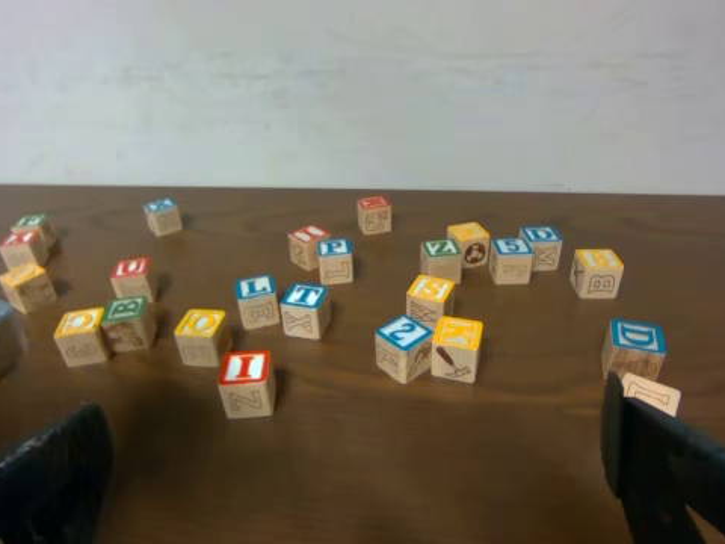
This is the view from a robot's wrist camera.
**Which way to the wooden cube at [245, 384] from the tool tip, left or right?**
left

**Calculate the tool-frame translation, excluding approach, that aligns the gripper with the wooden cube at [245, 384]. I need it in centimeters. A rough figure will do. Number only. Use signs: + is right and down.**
-7, 12

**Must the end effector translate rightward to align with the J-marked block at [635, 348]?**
Yes

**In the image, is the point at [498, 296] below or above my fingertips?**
Above

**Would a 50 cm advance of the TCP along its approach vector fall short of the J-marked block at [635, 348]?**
No

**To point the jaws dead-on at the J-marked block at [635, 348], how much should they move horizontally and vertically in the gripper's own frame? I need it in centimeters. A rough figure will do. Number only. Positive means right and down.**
18, 11

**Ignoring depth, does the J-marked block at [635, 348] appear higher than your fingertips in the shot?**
Yes

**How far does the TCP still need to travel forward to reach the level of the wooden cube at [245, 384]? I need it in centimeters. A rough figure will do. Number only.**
17

